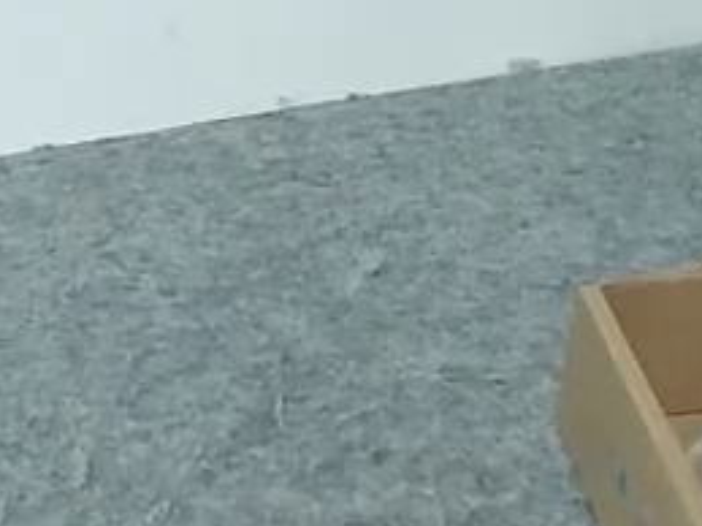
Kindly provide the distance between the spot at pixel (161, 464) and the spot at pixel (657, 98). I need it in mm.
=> 304
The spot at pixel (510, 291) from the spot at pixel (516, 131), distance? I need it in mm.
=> 113
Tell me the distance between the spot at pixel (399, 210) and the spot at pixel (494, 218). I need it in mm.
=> 39
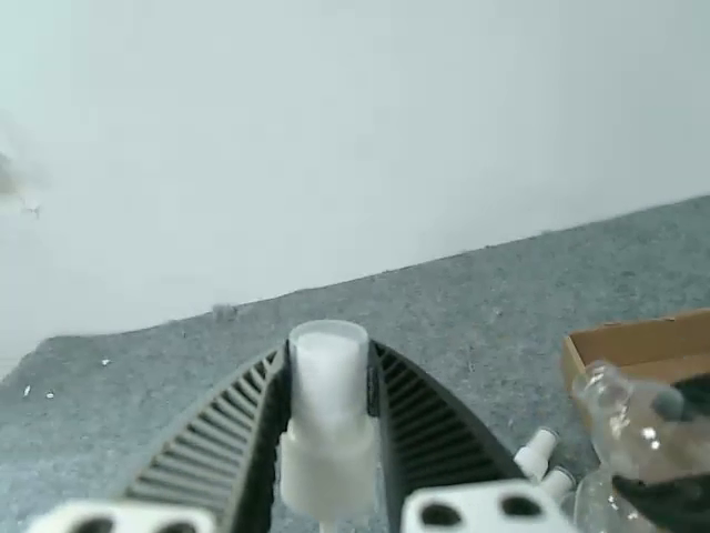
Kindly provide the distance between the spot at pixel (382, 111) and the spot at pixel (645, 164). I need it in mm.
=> 292
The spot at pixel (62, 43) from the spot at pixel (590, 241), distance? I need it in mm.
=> 543
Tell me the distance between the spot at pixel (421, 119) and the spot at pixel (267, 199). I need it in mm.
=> 186
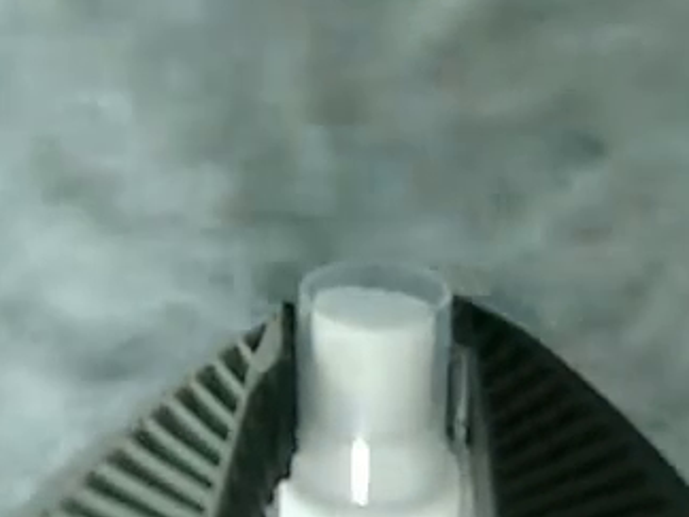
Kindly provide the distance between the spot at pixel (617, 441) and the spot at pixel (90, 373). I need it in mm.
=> 79
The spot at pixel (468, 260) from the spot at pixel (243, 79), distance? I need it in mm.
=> 39
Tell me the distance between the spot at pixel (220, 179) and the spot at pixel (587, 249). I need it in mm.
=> 51
